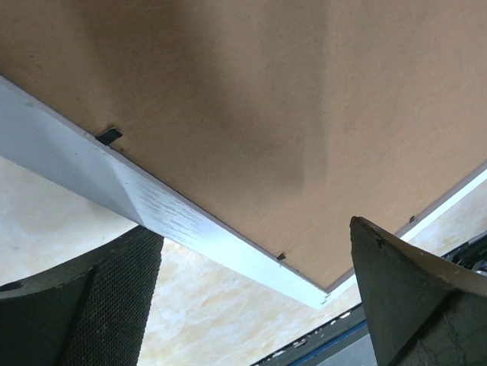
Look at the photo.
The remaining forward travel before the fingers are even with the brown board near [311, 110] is 36 millimeters.
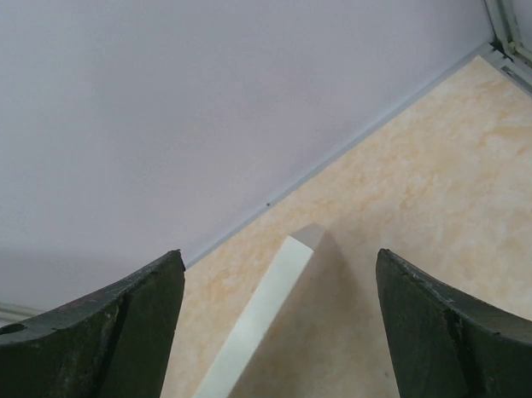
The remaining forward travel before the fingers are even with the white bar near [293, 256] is 92 millimeters.
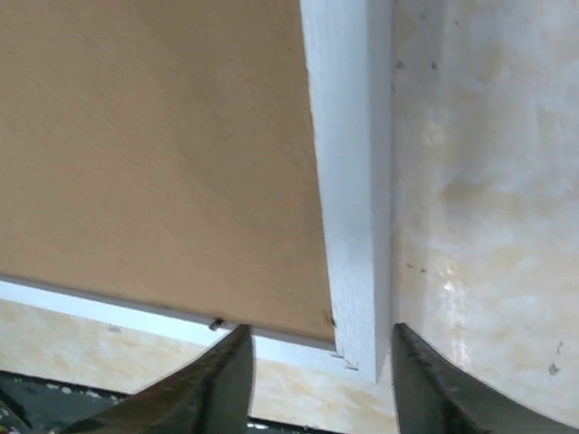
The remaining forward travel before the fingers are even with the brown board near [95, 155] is 76 millimeters.
